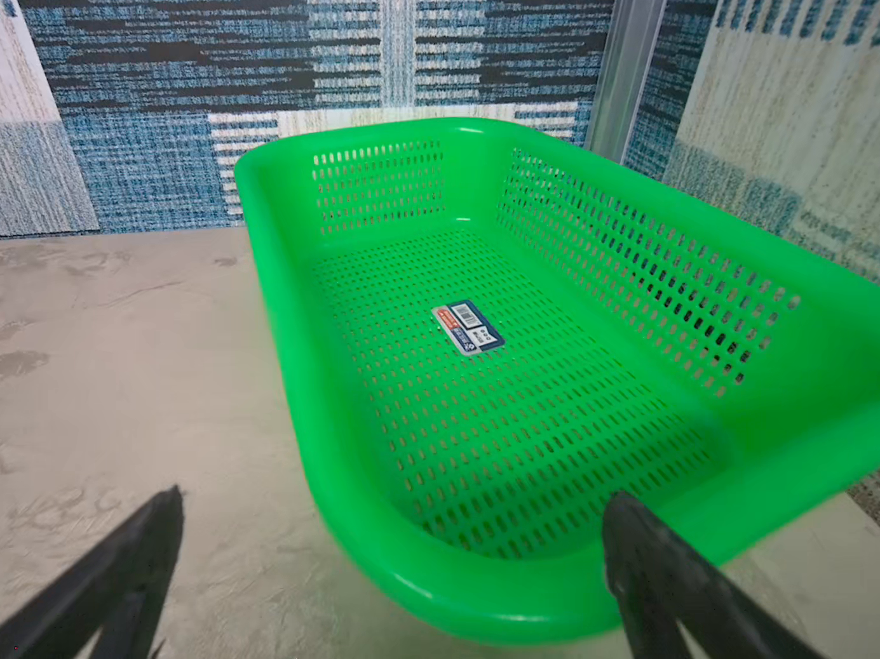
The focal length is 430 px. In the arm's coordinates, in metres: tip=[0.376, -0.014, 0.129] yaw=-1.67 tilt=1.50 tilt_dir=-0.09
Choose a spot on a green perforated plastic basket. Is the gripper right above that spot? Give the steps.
Green perforated plastic basket: at (275, 271)
Spot straight below the gripper: (390, 567)
Gap right in the picture ≈ -0.054 m
Gap up in the picture ≈ 0.122 m
Picture right, in the arm's axes = (cos(yaw), sin(yaw)) = (cos(-1.67), sin(-1.67)) = (-0.099, -0.995)
Picture up, in the arm's axes = (-sin(yaw), cos(yaw)) = (0.995, -0.099)
Move = gap right × picture right + gap up × picture up = -0.054 × (-0.099, -0.995) + 0.122 × (0.995, -0.099) = (0.127, 0.042) m
Goal = tip + move = (0.376, -0.014) + (0.127, 0.042) = (0.503, 0.028) m
Length of the move = √(0.127² + 0.042²) = 0.134 m
Lined up (within 0.02 m)? 0.134 ≥ 0.02, so no
